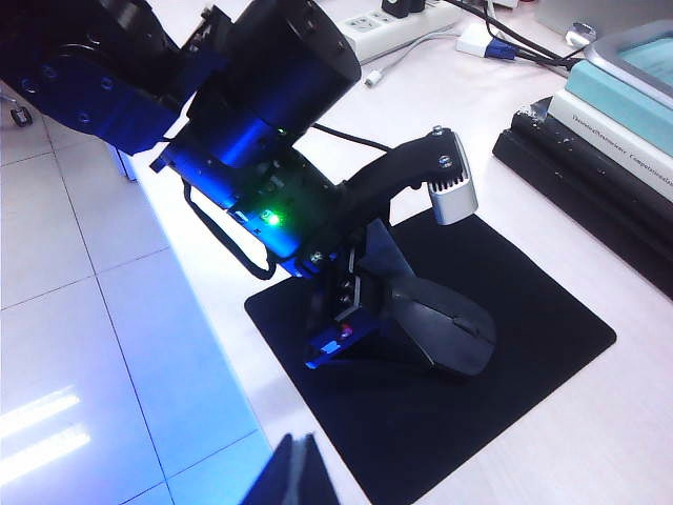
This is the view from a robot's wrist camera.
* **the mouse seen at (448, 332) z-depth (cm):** 32
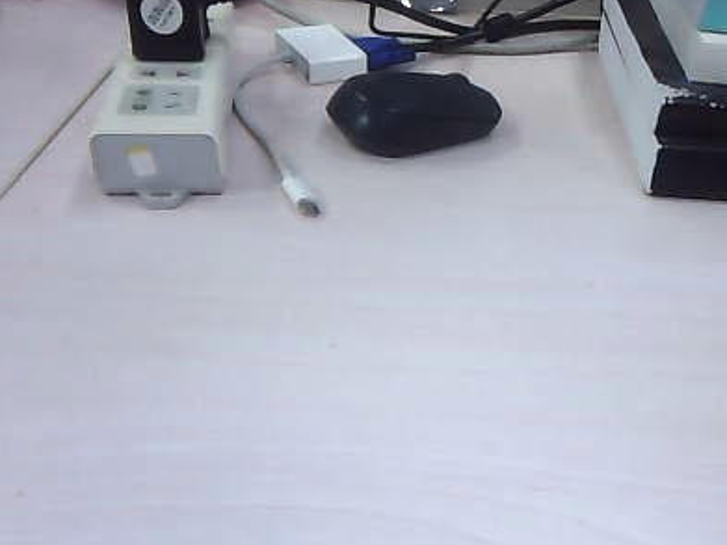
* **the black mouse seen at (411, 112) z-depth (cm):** 44
